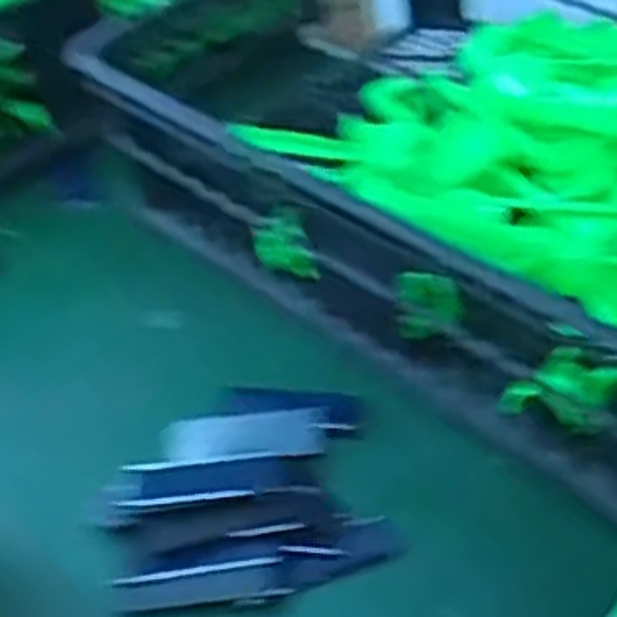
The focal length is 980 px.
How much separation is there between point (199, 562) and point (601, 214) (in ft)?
1.15

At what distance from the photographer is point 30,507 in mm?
614

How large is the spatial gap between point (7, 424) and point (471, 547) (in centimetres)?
34.1

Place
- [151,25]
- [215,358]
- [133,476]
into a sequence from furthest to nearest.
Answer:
[151,25] → [215,358] → [133,476]

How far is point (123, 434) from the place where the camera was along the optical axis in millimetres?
660

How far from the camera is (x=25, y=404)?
28.17 inches

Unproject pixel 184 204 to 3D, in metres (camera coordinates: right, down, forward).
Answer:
(-0.099, -0.083, 0.831)

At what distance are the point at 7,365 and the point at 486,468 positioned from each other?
376 millimetres

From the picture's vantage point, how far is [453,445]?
59.4 cm

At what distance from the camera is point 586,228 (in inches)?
26.01

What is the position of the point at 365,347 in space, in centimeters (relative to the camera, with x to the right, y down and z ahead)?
(3.9, 2.7, 67.7)

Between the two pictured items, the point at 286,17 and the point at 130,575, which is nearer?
the point at 130,575

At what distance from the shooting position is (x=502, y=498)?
0.56 meters

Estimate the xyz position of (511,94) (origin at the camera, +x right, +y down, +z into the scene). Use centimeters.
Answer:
(14.6, -15.3, 71.3)

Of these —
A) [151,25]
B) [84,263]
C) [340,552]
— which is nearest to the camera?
[340,552]

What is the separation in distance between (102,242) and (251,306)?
0.17 meters

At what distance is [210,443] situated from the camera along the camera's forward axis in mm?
632

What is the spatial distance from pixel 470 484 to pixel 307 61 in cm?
56.3

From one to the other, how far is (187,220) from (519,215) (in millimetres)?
272

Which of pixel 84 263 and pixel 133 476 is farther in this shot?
pixel 84 263

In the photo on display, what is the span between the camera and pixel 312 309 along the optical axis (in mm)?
708

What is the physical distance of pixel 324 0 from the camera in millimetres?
1059

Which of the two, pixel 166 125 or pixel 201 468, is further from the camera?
pixel 166 125
